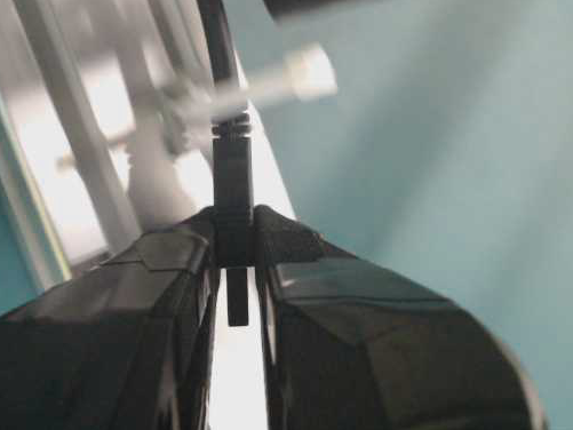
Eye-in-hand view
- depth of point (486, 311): 261 mm
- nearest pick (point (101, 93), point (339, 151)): point (101, 93)
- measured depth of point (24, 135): 147 mm
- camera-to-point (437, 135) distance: 253 mm
